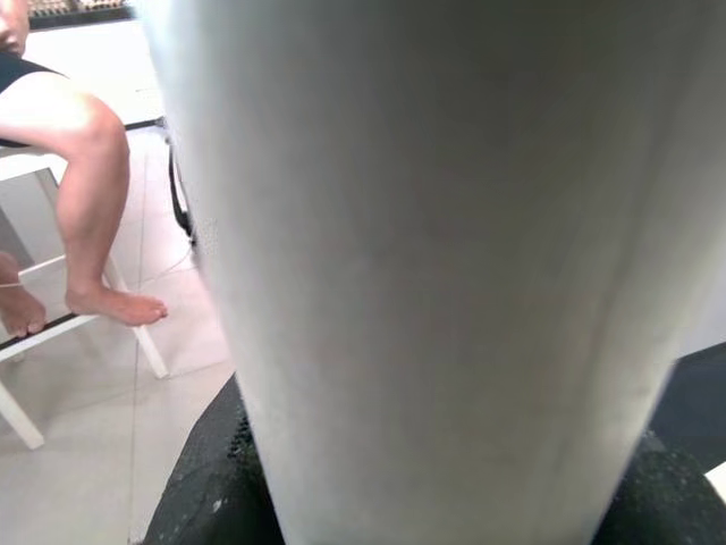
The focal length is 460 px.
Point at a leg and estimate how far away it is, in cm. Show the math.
Position in the image: (47, 112)
Edge pixels: (37, 73), (139, 324)
Apparent size = √((139 − 37)² + (324 − 73)²) = 271 px
Actual size ≈ 50.0 cm
Depth = focal length × actual size ÷ apparent size = 460 × 50.0 ÷ 271 = 84.9 cm
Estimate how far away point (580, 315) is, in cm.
4.7
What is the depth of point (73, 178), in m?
0.811
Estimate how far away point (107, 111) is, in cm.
83.2
